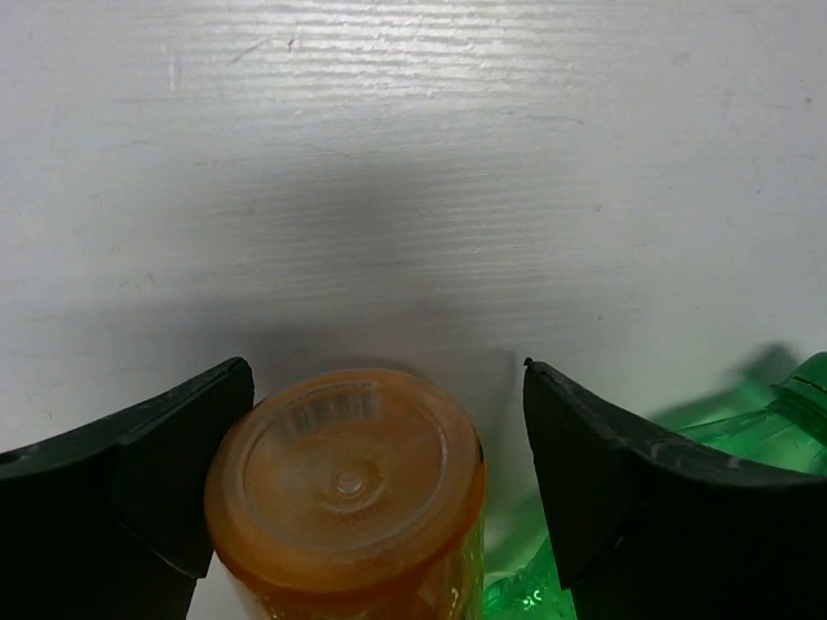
Question: Camera-to-orange bottle at <345, 490> range? Roughly is fine.
Answer: 11 centimetres

Question: Could you work out how far sideways the hand must move to line up with the green bottle at <782, 433>? Roughly is fine.
Answer: 12 centimetres right

Question: How far does the camera sit from the green bottle at <782, 433>? Roughly is fine.
Answer: 15 centimetres

